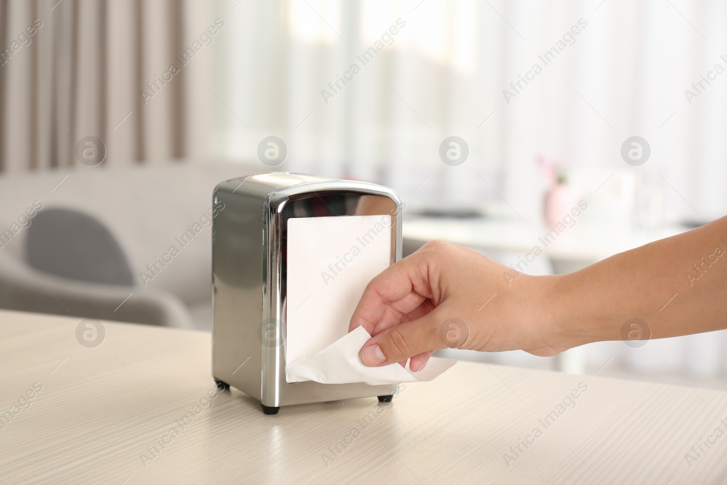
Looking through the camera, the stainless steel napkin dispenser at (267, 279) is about fifty-seven centimetres away.
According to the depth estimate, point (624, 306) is fifty-four centimetres from the camera.
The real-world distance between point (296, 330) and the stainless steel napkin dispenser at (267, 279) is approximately three centimetres.
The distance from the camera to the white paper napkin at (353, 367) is fifty-six centimetres.
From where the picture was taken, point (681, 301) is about fifty-four centimetres away.
